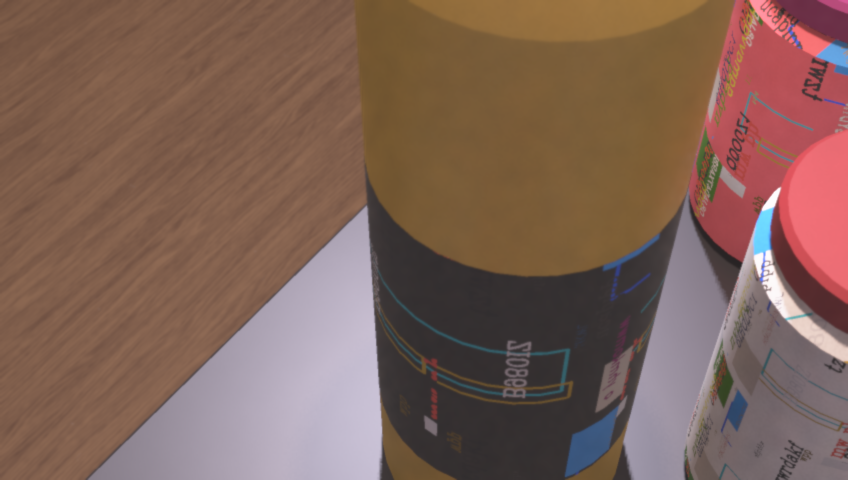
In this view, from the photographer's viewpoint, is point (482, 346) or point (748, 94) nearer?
point (482, 346)

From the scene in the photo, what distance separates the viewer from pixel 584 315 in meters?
0.32

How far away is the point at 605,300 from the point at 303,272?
203 millimetres

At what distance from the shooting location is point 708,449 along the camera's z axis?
0.40m

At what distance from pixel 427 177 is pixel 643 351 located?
0.378 ft

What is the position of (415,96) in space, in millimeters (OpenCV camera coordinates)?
(-2, -32, 266)

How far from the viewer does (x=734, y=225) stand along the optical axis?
0.48 metres

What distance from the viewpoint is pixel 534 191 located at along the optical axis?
27.4cm

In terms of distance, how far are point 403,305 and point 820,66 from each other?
169mm

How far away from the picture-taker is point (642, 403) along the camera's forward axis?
0.46 m

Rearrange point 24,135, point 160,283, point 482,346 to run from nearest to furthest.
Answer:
point 482,346 < point 160,283 < point 24,135

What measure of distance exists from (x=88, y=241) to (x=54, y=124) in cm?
23.1

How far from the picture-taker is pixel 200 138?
1.73 meters

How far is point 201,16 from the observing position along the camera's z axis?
188.5cm

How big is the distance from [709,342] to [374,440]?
0.14m

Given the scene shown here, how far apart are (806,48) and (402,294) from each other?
168 millimetres

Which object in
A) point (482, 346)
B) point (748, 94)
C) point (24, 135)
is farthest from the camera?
point (24, 135)

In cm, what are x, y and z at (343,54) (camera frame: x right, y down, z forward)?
(-12.2, -28.0, 183.1)

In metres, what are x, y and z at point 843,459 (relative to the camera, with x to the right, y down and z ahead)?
(0.121, 0.063, 0.351)

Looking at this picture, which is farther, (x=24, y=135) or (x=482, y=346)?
(x=24, y=135)

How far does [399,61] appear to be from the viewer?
0.26 metres

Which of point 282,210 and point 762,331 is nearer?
point 762,331

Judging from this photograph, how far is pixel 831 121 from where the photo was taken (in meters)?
0.41
